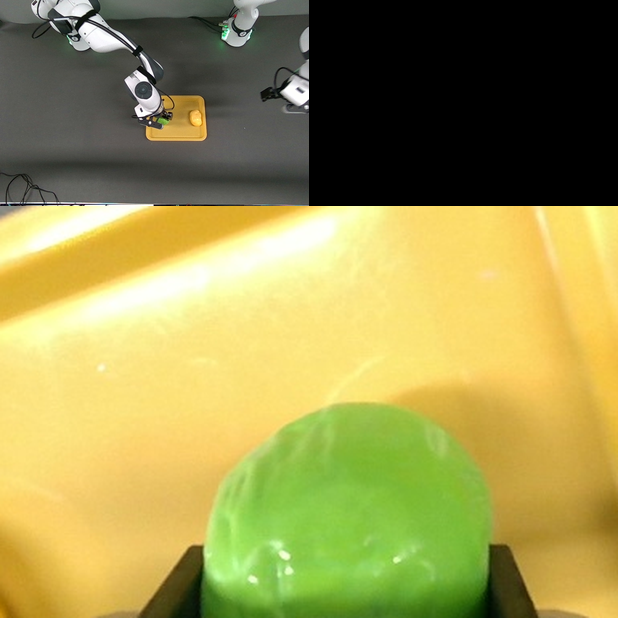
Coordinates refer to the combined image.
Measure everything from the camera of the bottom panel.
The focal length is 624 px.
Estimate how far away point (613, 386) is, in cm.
17.3
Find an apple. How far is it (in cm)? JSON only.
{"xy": [346, 561], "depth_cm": 12.1}
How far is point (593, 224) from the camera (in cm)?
15.5
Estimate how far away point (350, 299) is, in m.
0.19
